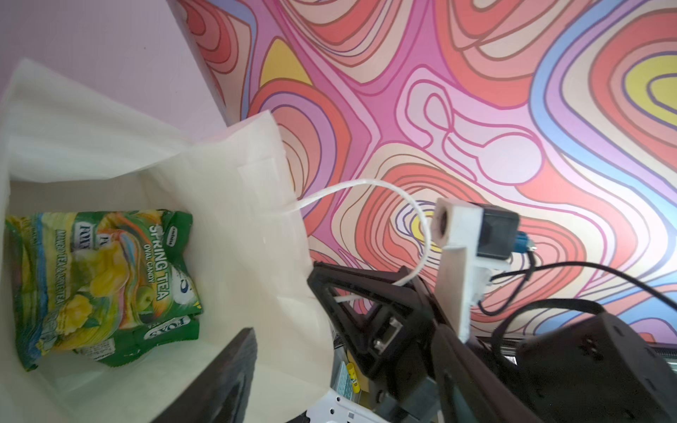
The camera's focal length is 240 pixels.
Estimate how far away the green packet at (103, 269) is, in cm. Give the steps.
Real span ≈ 15.7 cm
Edge pixels: (97, 211), (113, 365)
Span in the image = √((113 − 97)² + (365 − 211)²) = 155 px
Depth = focal length × real span ÷ span in the image = 240 × 15.7 ÷ 155 = 24.3 cm
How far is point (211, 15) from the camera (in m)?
0.451
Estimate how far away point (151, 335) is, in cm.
27.3
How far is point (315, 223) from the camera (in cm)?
60.3
